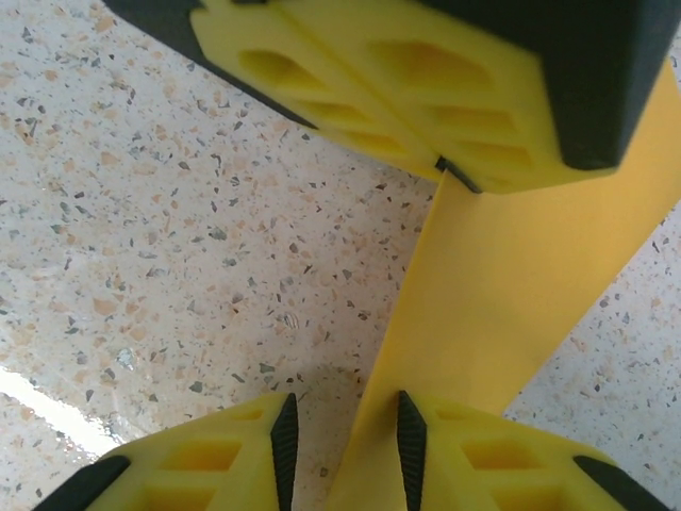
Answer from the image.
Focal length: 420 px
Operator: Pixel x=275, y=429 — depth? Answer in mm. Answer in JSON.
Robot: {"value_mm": 72}
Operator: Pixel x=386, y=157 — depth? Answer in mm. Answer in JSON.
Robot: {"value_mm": 73}
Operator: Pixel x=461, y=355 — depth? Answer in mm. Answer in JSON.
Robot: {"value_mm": 109}
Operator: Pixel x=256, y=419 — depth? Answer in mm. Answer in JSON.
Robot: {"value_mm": 76}
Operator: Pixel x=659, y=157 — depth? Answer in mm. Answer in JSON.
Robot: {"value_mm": 140}
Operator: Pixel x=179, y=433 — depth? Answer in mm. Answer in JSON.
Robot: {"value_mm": 70}
